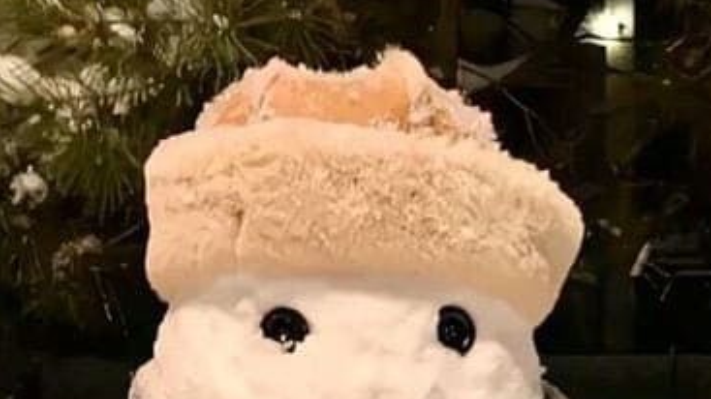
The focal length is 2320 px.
Prompt: what is distance of the beige fur hat seen at (353, 190) to the camera
Response: Around 4.5 feet.

Prompt: Estimate, in the real 3D scene, the distance from the point at (212, 349) to the beige fur hat seen at (353, 190).
Response: That's roughly 0.4 feet.

Prompt: What distance is there between the point at (340, 343) and the point at (479, 243)?
Response: Around 0.3 feet, point to point.

Prompt: Can you tell how far the snowman's head seen at (357, 376) is from the camera?
Response: Approximately 4.5 feet.

Prompt: Give the depth of the point at (340, 343) relative to the camera.
Response: It's 4.6 feet away.

